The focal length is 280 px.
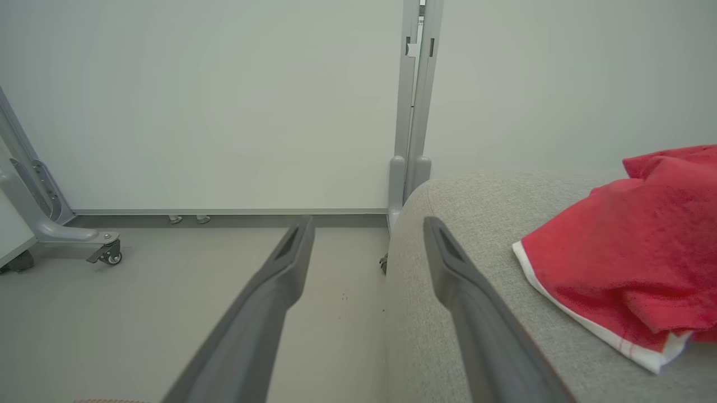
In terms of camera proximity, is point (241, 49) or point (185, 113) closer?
point (241, 49)

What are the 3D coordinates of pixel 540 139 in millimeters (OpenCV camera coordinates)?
(459, -156, 677)

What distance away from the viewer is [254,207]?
0.79 metres

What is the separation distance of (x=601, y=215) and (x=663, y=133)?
2.720 feet

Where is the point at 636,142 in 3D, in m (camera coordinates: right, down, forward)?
(0.718, -0.152, 0.677)

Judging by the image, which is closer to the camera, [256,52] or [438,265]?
[438,265]

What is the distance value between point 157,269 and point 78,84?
47.8cm

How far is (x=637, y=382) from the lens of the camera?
0.13 meters

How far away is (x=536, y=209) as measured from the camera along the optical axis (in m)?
0.26

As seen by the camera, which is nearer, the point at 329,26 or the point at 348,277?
the point at 329,26

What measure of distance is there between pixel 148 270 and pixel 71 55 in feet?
1.73

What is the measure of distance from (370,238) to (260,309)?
721 mm

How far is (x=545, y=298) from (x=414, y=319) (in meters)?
0.11

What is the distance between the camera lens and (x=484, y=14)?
1.802 ft

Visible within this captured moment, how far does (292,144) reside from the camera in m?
0.69

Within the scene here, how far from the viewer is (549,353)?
154mm

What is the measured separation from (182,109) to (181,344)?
1.697ft

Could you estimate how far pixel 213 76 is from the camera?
610 mm

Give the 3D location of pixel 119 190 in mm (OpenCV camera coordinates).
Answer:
(-669, -32, 753)

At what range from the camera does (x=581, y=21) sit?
1.802 feet

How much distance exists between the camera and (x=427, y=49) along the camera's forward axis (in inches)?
23.04

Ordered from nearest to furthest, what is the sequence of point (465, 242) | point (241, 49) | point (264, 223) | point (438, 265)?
point (438, 265) → point (465, 242) → point (241, 49) → point (264, 223)

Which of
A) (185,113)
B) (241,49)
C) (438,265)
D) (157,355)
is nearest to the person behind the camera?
(438,265)
